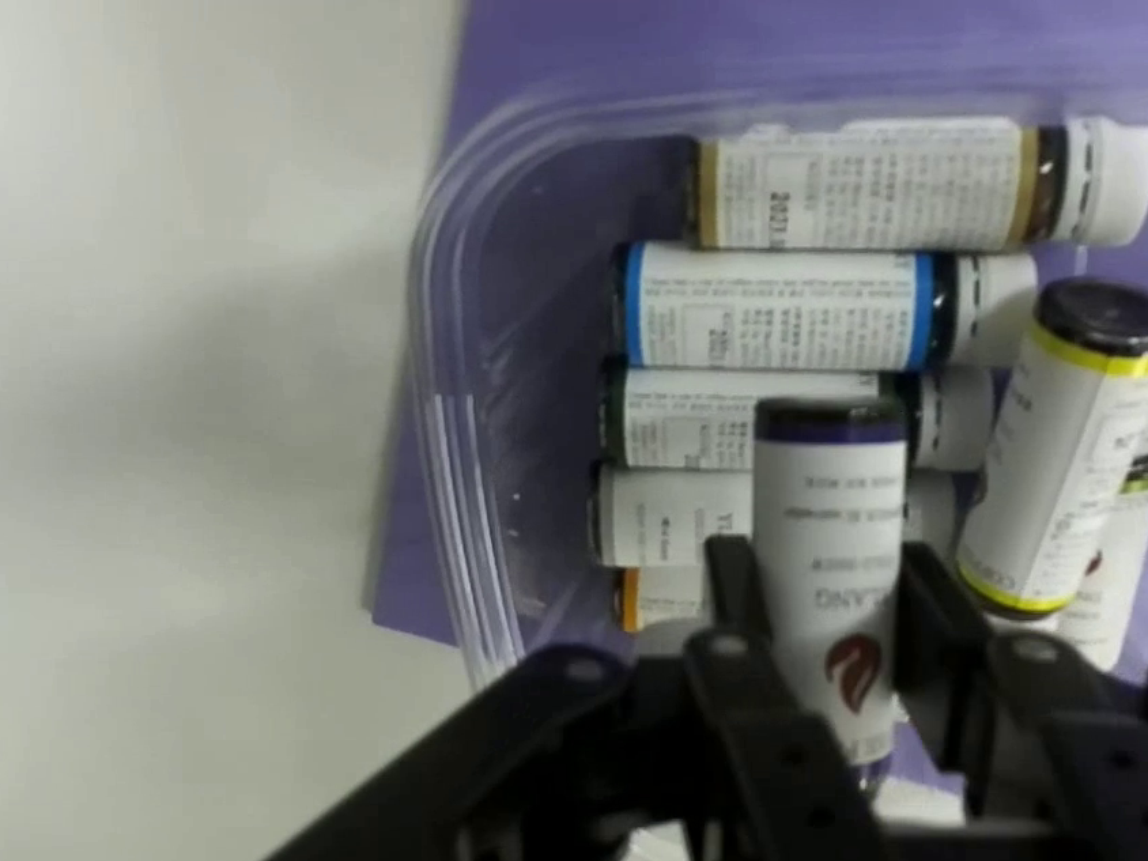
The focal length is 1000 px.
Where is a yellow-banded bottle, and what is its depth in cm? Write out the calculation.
Position in the image: (1069, 464)
Edges: (994, 426), (1128, 471)
Size in the image = sqrt((1128 - 994)^2 + (471 - 426)^2) = 141 px
Actual size ≈ 2.4 cm
Depth = focal length * actual size / size in the image = 1000 * 2.4 / 141 = 17.0 cm
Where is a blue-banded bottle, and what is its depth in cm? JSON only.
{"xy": [790, 305], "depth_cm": 18.3}
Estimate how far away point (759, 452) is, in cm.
15.4
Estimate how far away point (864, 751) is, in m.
0.160
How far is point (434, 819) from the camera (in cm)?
9.4
